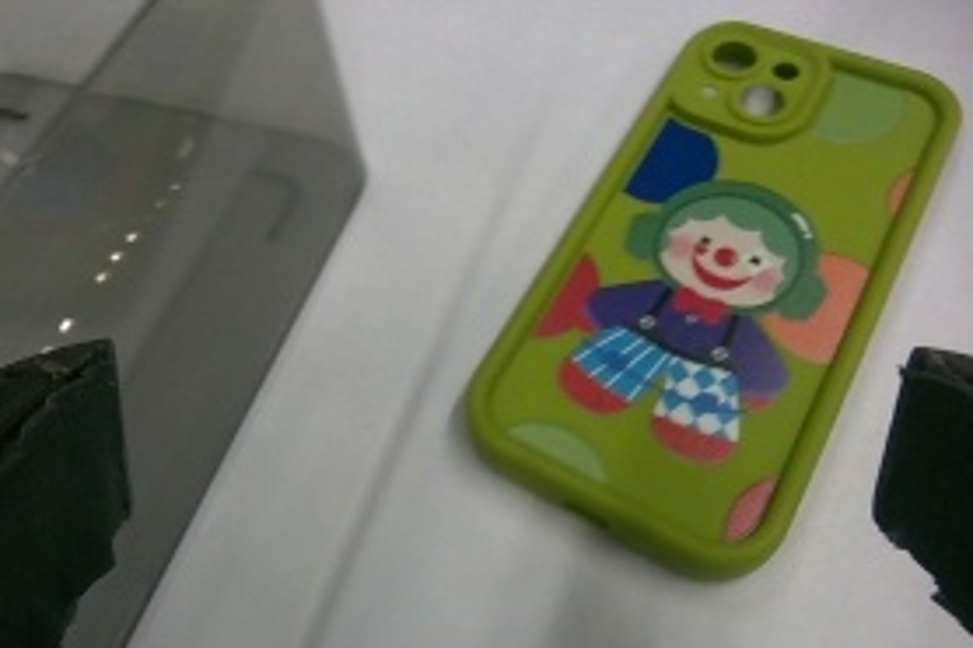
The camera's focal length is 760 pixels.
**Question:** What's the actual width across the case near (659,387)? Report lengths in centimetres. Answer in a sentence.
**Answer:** Side to side, the width of the case near (659,387) is about 7.5 cm.

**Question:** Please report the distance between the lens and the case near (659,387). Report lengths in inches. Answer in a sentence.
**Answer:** Measured from the camera, the case near (659,387) is 6.8 in away.

